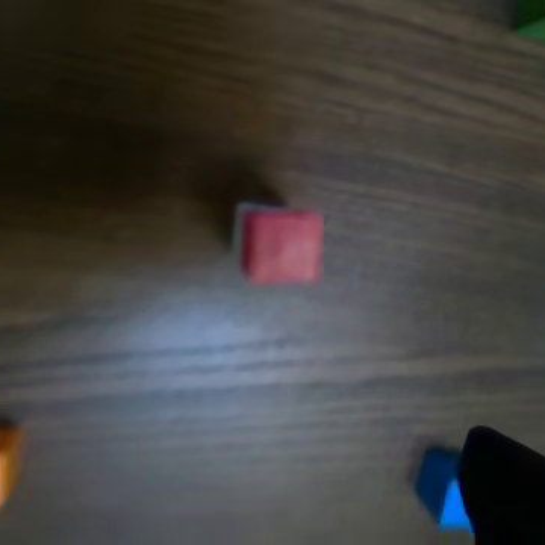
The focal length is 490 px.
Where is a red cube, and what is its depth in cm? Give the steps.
Position in the image: (282, 247)
Endpoints: (278, 208), (278, 282)
Apparent size = 282 − 208 = 74 px
Real size ≈ 2.7 cm
Distance from the camera = focal length × real size ÷ apparent size = 490 × 2.7 ÷ 74 = 17.9 cm
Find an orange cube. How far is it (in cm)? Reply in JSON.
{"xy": [2, 464], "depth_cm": 21.7}
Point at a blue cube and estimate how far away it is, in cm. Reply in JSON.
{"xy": [439, 488], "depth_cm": 24.9}
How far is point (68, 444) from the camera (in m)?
0.24
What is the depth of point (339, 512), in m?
0.27
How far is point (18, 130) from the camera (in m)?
0.21
